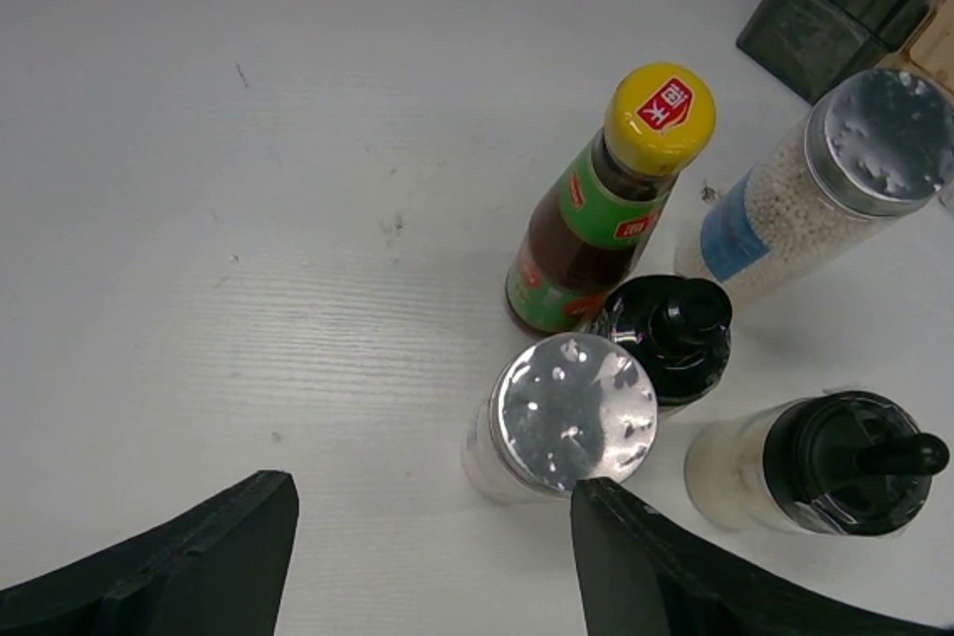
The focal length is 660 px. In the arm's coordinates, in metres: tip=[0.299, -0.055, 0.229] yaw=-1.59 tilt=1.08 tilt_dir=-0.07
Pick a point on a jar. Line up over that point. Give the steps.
Jar: at (882, 143)
Going straight down, the gripper lands at: (411, 518)
Error right in the picture ≈ 0.173 m
Error up in the picture ≈ 0.138 m
Picture right, in the arm's axes = (cos(yaw), sin(yaw)) = (cos(-1.59), sin(-1.59)) = (-0.019, -1.000)
Picture up, in the arm's axes = (-sin(yaw), cos(yaw)) = (1.000, -0.019)
Move = error right × picture right + error up × picture up = 0.173 × (-0.019, -1.000) + 0.138 × (1.000, -0.019) = (0.135, -0.176) m
Goal = tip + move = (0.299, -0.055) + (0.135, -0.176) = (0.434, -0.231) m
Distance to move = √(0.135² + (-0.176)²) = 0.222 m
Lined up already (within 0.02 m)? 0.222 ≥ 0.02, so no
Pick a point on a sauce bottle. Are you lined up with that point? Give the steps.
Sauce bottle: at (598, 213)
Going straight down, the gripper lands at: (411, 518)
Error right in the picture ≈ 0.063 m
Error up in the picture ≈ 0.107 m
Picture right, in the arm's axes = (cos(yaw), sin(yaw)) = (cos(-1.59), sin(-1.59)) = (-0.019, -1.000)
Picture up, in the arm's axes = (-sin(yaw), cos(yaw)) = (1.000, -0.019)
Move = error right × picture right + error up × picture up = 0.063 × (-0.019, -1.000) + 0.107 × (1.000, -0.019) = (0.106, -0.065) m
Goal = tip + move = (0.299, -0.055) + (0.106, -0.065) = (0.405, -0.120) m
Distance to move = √(0.106² + (-0.065)²) = 0.124 m
Lined up (within 0.02 m)? 0.124 ≥ 0.02, so no
